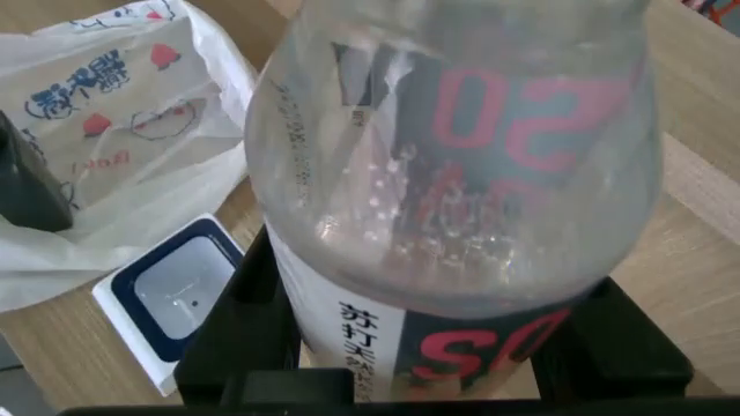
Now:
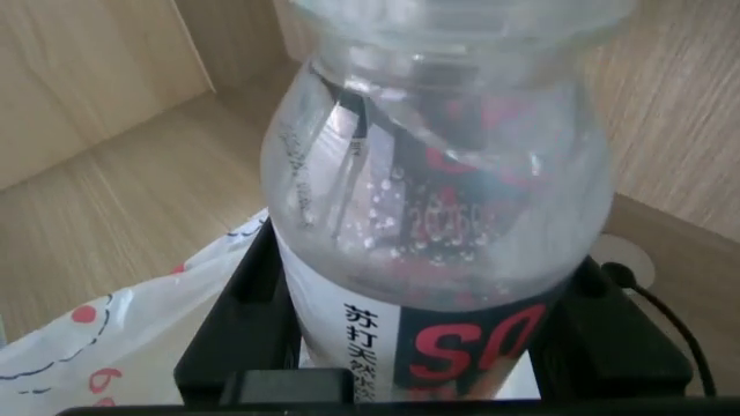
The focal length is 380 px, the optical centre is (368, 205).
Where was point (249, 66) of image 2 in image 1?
out of view
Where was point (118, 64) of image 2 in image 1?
out of view
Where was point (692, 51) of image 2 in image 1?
out of view
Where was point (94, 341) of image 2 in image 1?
out of view
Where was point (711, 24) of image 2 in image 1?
out of view
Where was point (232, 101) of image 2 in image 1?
out of view
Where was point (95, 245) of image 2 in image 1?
out of view
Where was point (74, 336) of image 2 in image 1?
out of view
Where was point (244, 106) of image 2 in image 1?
out of view
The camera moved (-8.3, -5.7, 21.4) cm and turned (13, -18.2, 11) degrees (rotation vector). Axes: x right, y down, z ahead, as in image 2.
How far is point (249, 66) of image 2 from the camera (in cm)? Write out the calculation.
Same point in image 1: out of view, so can't triangulate
Depth ≈ 62.3 cm
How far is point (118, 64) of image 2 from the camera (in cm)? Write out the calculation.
Same point in image 1: out of view, so can't triangulate
Depth ≈ 51.4 cm
